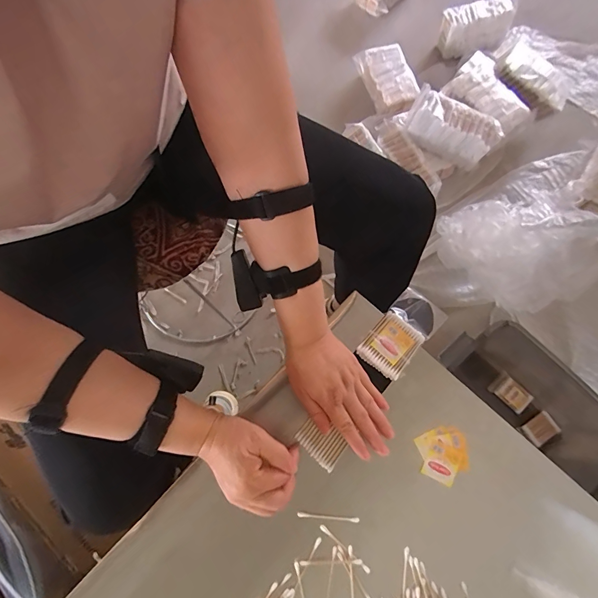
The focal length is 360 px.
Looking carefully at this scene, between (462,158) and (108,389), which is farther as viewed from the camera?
(462,158)

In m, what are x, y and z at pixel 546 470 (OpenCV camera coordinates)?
(0.295, 0.205, 0.423)

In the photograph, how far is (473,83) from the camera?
0.94 meters

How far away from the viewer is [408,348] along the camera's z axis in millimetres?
458

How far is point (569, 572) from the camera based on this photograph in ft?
1.30

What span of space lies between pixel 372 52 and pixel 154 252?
0.93 metres

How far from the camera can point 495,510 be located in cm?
42.0

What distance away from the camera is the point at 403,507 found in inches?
16.59

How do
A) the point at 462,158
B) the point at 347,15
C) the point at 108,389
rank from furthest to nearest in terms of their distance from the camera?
the point at 347,15 > the point at 462,158 > the point at 108,389

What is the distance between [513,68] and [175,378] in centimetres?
118.7

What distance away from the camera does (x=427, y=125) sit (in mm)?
885

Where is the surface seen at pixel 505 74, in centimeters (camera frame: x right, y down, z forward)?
(54.5, -59.4, 94.2)

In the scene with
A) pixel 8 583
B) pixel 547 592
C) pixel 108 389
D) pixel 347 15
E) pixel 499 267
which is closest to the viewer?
pixel 108 389

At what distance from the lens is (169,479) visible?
0.44 metres

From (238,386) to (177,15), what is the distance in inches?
30.77

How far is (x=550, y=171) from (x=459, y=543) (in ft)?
3.43

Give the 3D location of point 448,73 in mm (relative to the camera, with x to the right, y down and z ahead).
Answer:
(479, -723, 1140)

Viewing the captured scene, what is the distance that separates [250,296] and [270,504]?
0.23 metres

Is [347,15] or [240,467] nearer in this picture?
[240,467]

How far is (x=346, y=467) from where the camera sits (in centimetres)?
43.2

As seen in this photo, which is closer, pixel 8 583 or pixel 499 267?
pixel 8 583

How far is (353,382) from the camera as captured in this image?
1.421 feet

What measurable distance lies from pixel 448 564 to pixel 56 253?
609 mm
